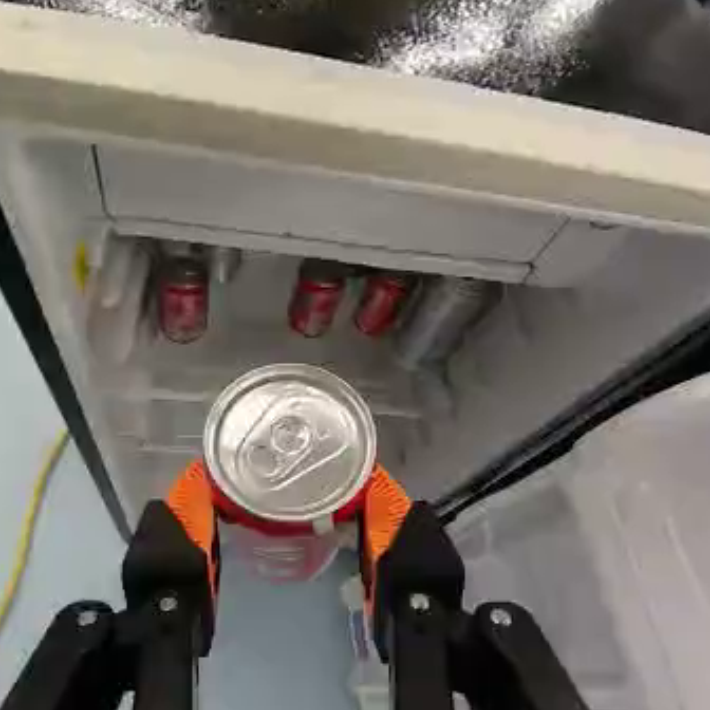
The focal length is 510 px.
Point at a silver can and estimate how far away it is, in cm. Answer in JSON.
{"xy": [292, 440], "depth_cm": 18.0}
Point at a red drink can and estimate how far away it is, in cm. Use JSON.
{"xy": [182, 277], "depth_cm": 54.8}
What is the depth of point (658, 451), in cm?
30.7
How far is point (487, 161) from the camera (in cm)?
22.6
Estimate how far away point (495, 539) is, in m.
0.44
